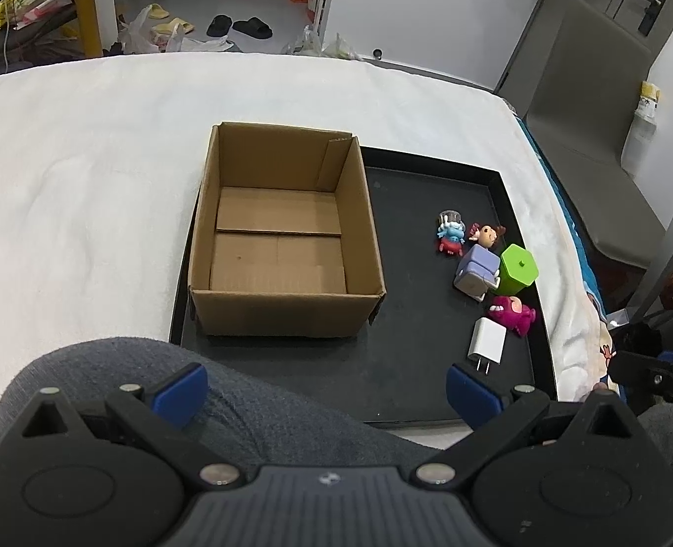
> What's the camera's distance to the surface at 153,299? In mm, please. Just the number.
342
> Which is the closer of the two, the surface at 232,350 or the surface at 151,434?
surface at 151,434
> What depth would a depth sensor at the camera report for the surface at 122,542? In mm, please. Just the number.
37
